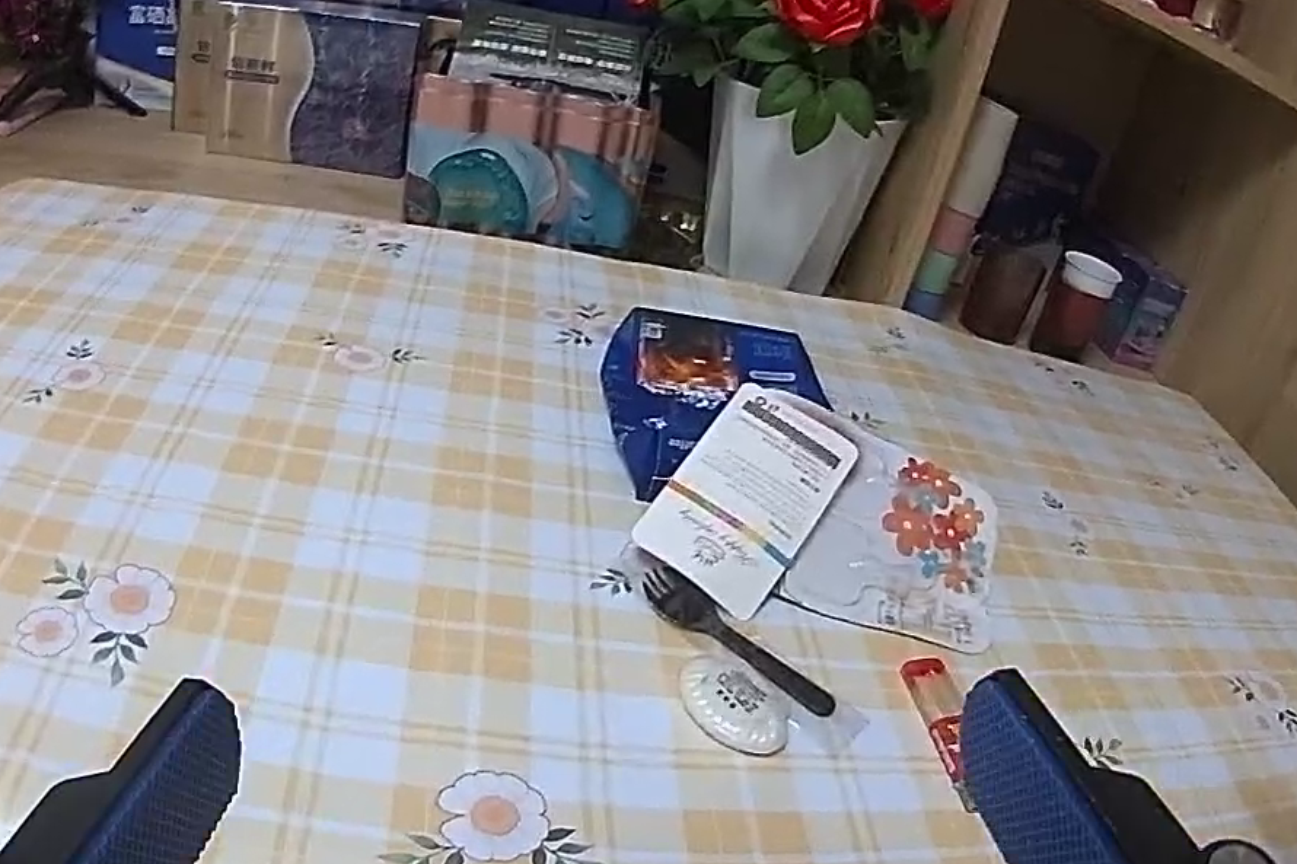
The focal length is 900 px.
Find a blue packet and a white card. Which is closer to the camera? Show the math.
Blue packet: pixel (668, 372), depth ≈ 54.5 cm
White card: pixel (764, 471), depth ≈ 43.0 cm
Compare the depths: 43.0 < 54.5
Answer: white card
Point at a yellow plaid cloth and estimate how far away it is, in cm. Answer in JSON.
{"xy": [126, 445], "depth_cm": 40.5}
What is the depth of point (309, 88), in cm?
81.0
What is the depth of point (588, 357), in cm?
58.0
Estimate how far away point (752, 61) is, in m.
0.657
